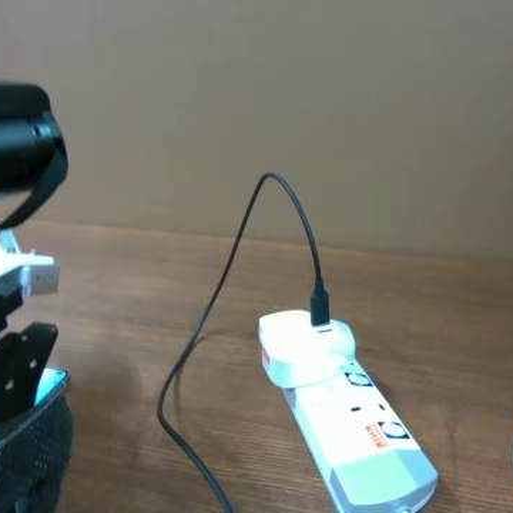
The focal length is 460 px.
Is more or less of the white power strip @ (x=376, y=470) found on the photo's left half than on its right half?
less
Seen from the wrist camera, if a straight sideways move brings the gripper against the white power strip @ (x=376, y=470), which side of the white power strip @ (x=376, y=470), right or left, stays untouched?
right
